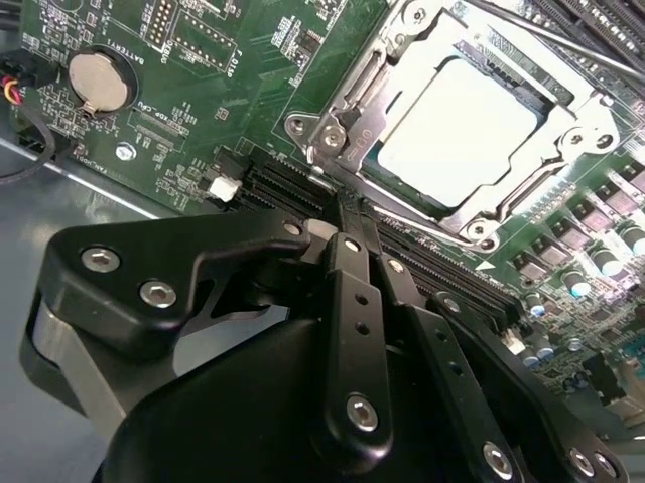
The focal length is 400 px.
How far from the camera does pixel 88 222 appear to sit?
0.150 meters

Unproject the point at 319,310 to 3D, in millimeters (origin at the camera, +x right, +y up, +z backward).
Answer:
(0, -16, -92)

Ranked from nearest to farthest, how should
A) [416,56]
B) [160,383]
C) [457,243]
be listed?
[160,383]
[416,56]
[457,243]

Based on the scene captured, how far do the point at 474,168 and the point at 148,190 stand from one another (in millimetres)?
129

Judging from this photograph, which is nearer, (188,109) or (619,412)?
(188,109)

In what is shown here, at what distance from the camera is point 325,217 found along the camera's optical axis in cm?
15.5

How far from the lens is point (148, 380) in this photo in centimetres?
6.6

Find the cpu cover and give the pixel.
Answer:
(544, 161)

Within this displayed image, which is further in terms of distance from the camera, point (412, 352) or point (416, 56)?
point (416, 56)

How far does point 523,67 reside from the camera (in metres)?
0.126

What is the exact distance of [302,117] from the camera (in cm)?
14.2

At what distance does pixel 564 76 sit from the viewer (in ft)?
0.419

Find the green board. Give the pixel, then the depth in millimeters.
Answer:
[222,101], 143 millimeters

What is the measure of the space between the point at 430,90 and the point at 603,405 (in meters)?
0.177

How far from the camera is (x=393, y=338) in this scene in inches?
3.97

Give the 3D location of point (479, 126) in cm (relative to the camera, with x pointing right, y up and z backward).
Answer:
(5.3, 3.8, -13.3)

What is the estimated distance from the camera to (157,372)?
6.8 cm

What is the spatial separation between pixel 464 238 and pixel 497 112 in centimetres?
5.6
